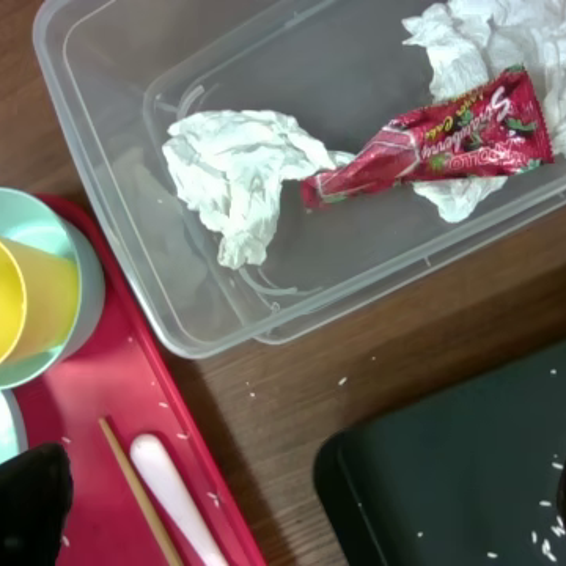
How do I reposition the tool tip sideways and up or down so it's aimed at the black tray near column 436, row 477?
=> 7.0 centimetres right; 15.8 centimetres down
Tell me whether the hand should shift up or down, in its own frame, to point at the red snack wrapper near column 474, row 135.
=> Up
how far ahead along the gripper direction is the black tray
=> 15.3 centimetres
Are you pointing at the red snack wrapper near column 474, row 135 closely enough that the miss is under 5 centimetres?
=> No
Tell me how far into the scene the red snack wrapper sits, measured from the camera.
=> 27.1 centimetres
